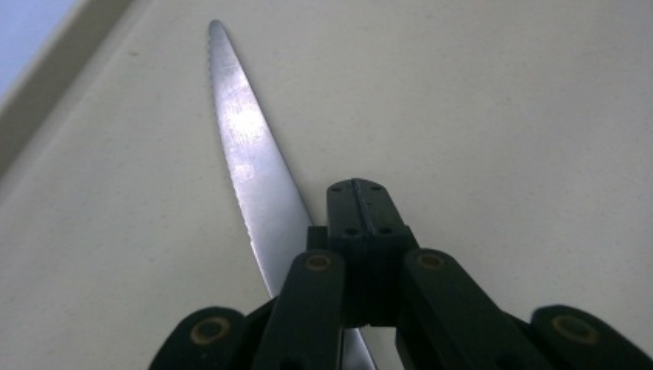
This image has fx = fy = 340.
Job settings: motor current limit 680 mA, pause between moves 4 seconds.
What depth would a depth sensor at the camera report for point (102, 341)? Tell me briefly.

Somewhere near 10.4 cm.

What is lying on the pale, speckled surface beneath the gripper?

A knife is lying on the pale surface, under the gripper.

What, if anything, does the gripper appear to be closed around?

Nothing; its tips look closed together.

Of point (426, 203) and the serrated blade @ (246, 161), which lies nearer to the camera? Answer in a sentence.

I'd say the serrated blade @ (246, 161).

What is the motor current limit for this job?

The motor current limit is 680 mA.

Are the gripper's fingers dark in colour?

Yes, they are dark.

